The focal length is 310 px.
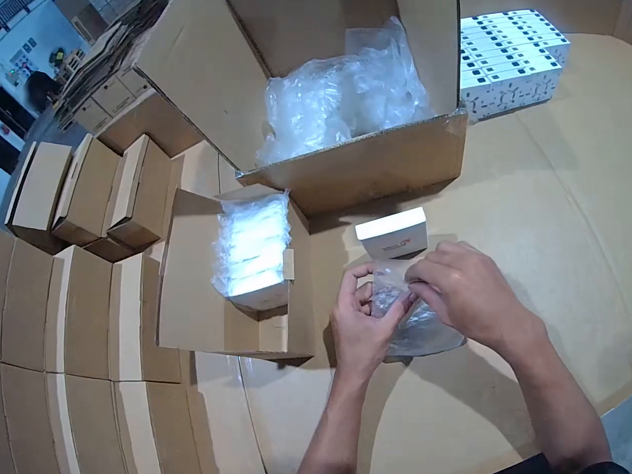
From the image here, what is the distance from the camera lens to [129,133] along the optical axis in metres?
0.639

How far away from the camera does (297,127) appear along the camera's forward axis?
1.614 ft

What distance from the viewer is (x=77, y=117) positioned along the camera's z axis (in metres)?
2.379

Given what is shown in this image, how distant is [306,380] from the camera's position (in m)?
0.411

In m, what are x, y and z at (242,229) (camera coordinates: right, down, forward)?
(-0.102, -0.010, 0.423)

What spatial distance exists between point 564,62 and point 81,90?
352.9cm

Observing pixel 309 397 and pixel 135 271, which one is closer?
pixel 309 397

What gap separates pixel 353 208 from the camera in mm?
492

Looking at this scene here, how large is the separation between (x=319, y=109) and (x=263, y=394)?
472 mm

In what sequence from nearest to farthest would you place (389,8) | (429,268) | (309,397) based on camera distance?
(429,268), (309,397), (389,8)

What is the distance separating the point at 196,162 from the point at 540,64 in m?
0.720

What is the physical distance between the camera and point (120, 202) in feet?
1.816

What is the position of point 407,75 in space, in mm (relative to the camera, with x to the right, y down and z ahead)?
(157, -291, 491)

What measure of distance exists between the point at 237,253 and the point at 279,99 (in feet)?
0.816

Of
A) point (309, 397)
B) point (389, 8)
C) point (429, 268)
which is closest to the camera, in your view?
point (429, 268)

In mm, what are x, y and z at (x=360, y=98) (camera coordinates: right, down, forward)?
(74, -248, 519)

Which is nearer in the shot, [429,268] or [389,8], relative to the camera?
[429,268]

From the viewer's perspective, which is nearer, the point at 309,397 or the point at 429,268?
the point at 429,268

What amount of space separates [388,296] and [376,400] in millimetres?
147

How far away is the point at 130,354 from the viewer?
41.5 cm

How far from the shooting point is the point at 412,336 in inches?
13.73

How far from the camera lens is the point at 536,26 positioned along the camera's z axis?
424 millimetres

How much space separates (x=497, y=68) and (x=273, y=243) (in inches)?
18.30
